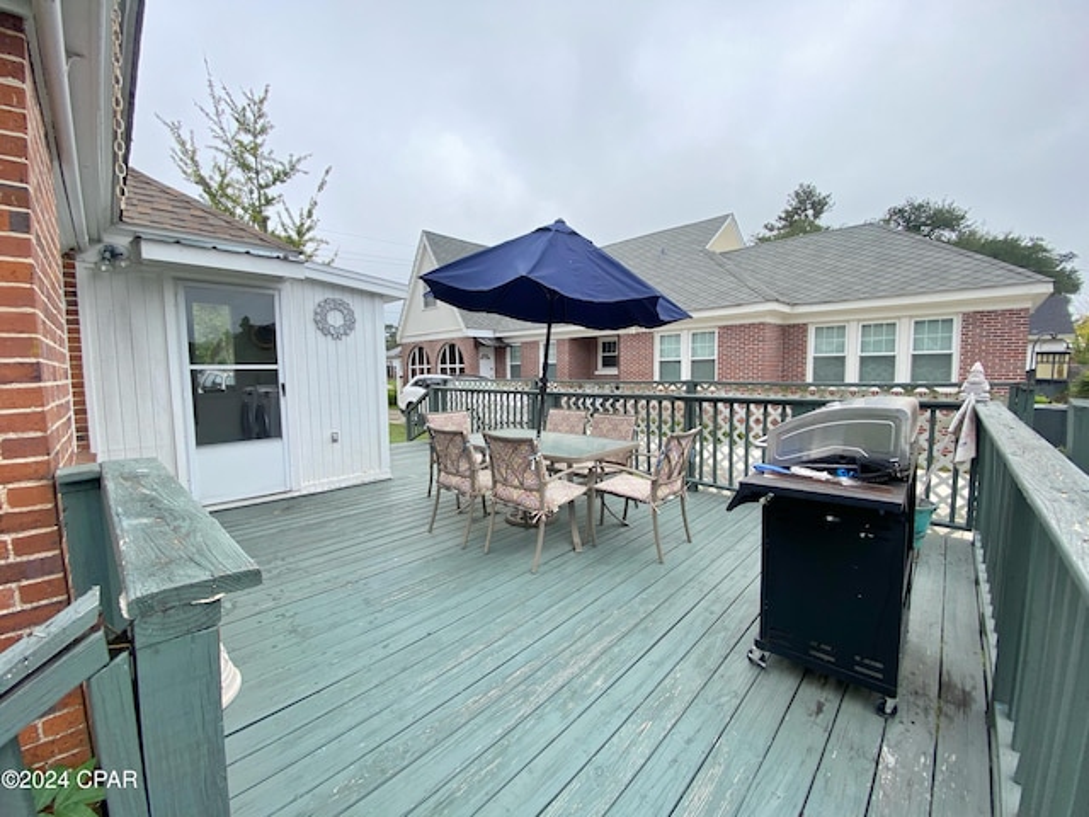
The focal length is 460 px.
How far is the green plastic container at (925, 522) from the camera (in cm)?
283.5
